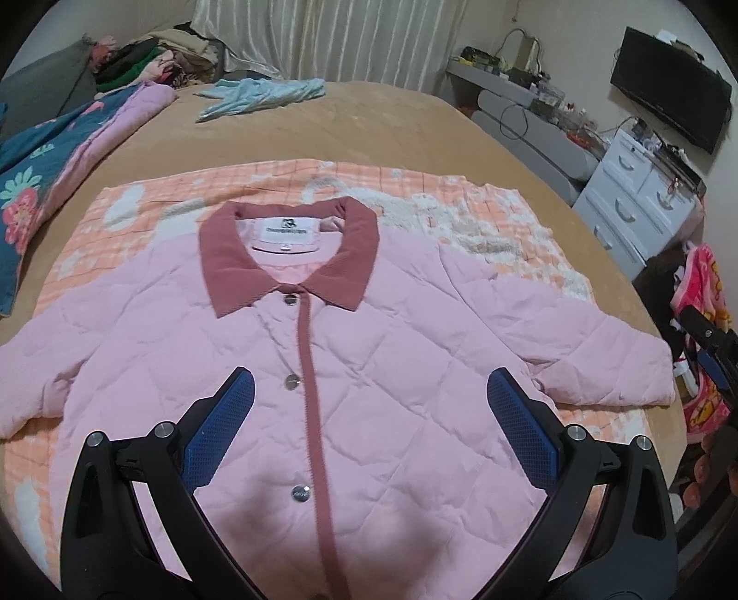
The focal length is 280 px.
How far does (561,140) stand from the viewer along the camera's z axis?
1.118 metres

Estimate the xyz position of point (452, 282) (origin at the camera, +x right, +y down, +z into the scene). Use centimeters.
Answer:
(10.1, -1.4, 33.1)

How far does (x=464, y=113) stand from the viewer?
2054 mm

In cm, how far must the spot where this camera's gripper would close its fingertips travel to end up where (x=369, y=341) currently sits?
14.1

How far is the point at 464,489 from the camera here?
0.633 feet

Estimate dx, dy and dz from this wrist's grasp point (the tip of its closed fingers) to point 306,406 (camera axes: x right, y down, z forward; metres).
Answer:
(-0.052, 0.059, 0.089)

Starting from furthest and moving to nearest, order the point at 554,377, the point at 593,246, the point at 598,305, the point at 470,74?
the point at 470,74, the point at 593,246, the point at 598,305, the point at 554,377

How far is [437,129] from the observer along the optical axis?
817 millimetres

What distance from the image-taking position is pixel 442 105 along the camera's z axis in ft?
3.694

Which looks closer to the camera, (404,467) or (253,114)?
(404,467)

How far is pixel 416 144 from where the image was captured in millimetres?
675

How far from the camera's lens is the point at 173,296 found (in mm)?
258

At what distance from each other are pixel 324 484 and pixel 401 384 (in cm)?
11.2

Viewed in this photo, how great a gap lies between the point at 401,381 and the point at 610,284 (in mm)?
556

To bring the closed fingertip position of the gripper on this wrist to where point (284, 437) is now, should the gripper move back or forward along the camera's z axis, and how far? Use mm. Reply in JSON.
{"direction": "forward", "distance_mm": 68}

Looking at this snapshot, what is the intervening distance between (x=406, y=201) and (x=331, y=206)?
0.143 meters

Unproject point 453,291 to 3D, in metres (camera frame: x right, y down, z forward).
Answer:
(0.099, -0.003, 0.322)

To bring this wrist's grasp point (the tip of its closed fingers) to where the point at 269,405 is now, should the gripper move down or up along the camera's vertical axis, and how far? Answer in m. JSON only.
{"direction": "down", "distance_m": 0.059}

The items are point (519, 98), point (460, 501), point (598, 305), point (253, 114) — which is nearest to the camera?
point (460, 501)

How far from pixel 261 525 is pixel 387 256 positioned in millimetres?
312

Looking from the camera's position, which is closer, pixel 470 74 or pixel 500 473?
pixel 500 473

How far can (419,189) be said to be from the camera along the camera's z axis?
1.618 feet

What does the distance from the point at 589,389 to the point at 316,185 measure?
0.507 m

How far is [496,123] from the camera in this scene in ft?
5.088

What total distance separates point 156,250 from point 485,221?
1.755 feet

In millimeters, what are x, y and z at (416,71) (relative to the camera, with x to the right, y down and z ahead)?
(432, -2003, 1952)
